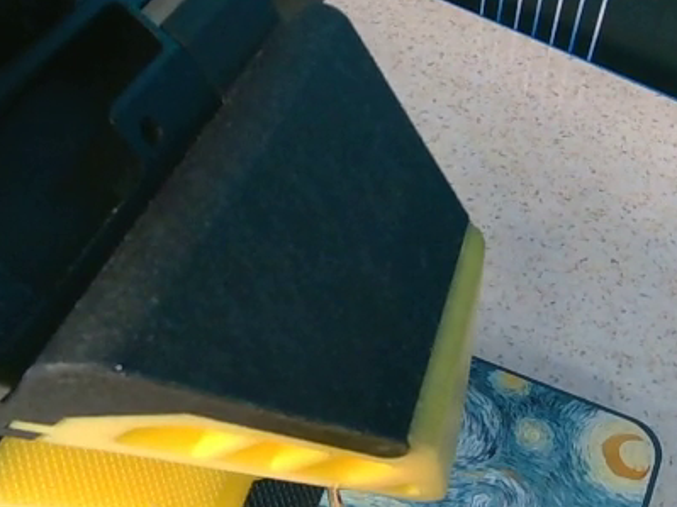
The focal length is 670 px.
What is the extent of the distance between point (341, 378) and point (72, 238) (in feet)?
0.097

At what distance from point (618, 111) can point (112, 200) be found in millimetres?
505

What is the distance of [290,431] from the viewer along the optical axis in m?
0.064

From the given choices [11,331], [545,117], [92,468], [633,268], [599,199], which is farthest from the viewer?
[545,117]

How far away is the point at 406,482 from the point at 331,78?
0.052 m

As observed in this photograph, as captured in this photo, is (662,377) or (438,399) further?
(662,377)

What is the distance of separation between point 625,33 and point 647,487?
405mm

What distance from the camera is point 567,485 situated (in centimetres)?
25.0

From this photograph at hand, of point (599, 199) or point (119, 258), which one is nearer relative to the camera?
point (119, 258)

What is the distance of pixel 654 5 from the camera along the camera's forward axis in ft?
1.666

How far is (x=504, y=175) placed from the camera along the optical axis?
46.9 cm

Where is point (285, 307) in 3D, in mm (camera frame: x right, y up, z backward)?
(-5, -5, -65)

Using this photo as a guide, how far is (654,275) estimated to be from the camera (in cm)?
40.5

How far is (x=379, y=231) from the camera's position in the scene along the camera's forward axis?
0.256 ft

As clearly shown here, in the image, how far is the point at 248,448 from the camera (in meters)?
0.074

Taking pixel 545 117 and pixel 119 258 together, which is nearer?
pixel 119 258

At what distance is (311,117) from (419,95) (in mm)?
473

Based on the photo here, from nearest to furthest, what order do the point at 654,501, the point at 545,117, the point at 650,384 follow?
1. the point at 654,501
2. the point at 650,384
3. the point at 545,117

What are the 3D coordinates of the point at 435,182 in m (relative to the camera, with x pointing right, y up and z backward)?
(0.013, 0.009, -0.089)

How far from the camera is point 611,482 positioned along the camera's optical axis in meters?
0.249

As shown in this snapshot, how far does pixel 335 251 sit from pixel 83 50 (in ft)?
0.115

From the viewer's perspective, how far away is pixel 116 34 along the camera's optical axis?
0.248 feet

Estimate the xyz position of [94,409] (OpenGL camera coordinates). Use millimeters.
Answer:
(-22, -14, -60)
